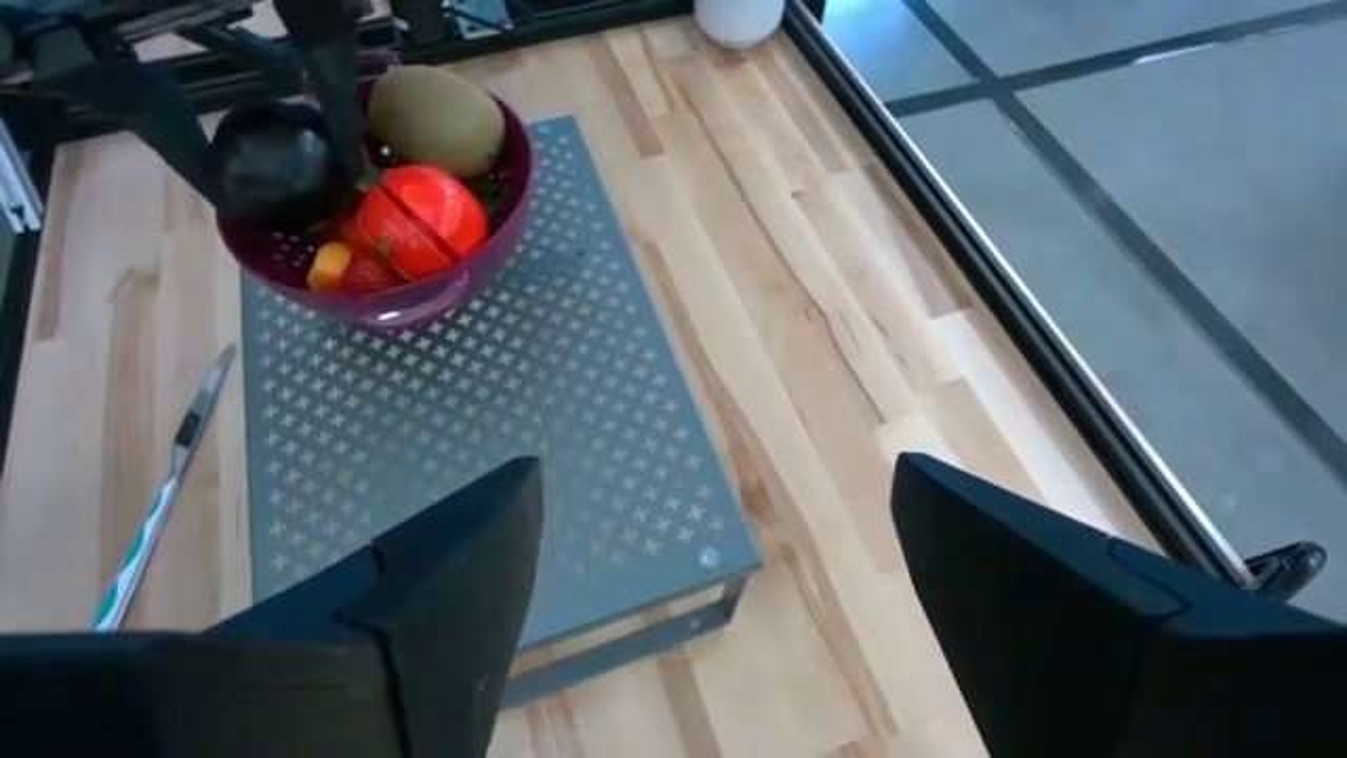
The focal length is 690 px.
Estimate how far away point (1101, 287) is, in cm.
164.5
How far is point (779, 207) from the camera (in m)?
0.60
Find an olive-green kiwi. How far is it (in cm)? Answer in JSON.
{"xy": [438, 116], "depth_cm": 33.9}
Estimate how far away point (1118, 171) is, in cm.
184.2
